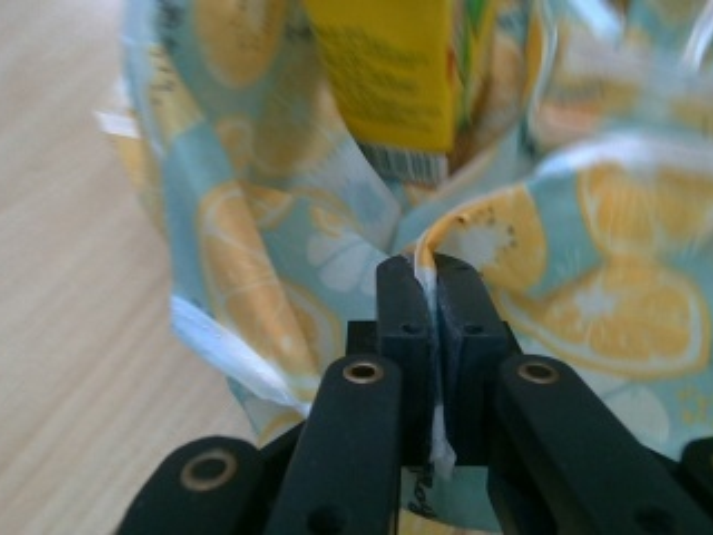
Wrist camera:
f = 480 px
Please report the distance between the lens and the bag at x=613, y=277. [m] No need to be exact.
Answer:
0.14 m.
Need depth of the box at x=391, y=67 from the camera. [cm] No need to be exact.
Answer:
14 cm.
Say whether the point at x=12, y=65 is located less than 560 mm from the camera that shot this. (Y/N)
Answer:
Y.
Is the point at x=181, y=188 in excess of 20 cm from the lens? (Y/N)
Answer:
N.
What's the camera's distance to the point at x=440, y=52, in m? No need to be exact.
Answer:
0.13 m.
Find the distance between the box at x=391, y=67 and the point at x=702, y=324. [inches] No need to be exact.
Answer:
4 in.
